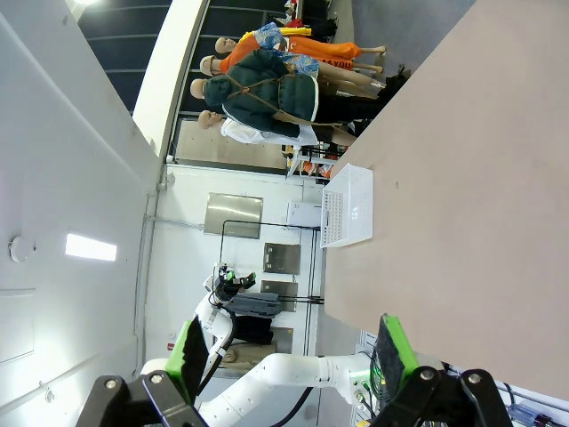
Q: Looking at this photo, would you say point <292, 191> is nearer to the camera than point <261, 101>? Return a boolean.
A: false
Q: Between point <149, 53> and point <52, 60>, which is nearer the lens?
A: point <52, 60>
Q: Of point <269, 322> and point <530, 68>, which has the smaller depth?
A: point <530, 68>
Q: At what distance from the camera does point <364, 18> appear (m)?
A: 3.19
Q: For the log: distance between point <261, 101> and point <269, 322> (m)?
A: 2.85
